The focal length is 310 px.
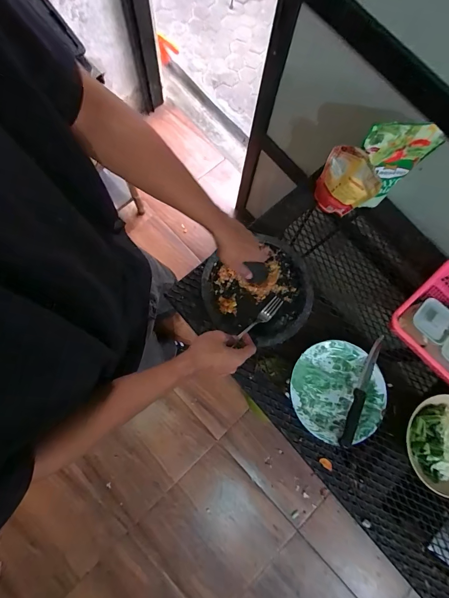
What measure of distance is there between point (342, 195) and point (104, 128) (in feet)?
1.78

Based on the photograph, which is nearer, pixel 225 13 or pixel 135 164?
pixel 135 164

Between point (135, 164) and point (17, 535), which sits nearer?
point (135, 164)

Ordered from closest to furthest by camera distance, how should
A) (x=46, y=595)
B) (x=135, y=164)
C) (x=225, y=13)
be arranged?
(x=135, y=164) < (x=46, y=595) < (x=225, y=13)

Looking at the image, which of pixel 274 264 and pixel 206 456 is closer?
pixel 274 264

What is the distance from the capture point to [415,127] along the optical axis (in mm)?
570

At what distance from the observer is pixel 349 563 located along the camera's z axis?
1238 mm

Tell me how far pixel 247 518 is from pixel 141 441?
0.56 m

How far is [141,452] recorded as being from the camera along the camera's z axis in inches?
53.36

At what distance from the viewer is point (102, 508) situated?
53.17 inches

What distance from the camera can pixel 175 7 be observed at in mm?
2014

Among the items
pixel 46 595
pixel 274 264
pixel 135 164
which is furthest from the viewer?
pixel 46 595

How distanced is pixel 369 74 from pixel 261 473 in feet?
4.64

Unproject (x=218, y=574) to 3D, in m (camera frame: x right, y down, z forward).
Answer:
(-0.025, 1.110, 1.243)

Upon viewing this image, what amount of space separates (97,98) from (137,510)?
1553 mm

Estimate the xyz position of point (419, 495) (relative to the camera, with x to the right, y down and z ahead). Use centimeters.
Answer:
(41.1, 41.5, 65.1)

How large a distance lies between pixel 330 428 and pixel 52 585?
4.542 feet

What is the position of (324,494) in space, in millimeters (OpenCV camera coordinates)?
(418, 821, 1296)

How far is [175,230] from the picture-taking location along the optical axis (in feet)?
5.14

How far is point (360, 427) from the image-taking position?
0.66 meters

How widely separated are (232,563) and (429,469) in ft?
3.38

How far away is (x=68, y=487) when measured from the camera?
1.34 m

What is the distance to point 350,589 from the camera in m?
1.22
